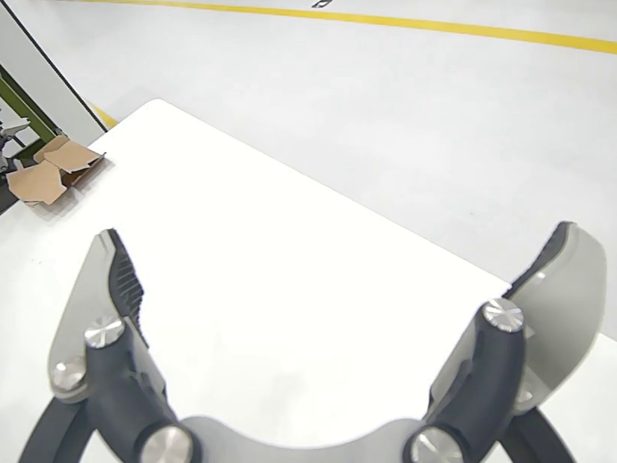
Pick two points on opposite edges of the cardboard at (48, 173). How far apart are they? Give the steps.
Actual size ≈ 13.2 cm
Endpoints: (18, 197), (83, 147)
Size in pixels = √((83 − 18)² + (197 − 147)²) = 82 px
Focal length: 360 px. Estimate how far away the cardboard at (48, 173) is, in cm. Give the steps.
Distance = focal length × actual size ÷ size in pixels = 360 × 13.2 ÷ 82 = 58.0 cm
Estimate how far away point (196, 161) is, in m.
0.564
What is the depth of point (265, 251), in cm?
42.4
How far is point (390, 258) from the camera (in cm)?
37.4
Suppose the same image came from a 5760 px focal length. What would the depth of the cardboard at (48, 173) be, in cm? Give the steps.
Distance = focal length × actual size ÷ size in pixels = 5760 × 13.2 ÷ 82 = 927.2 cm
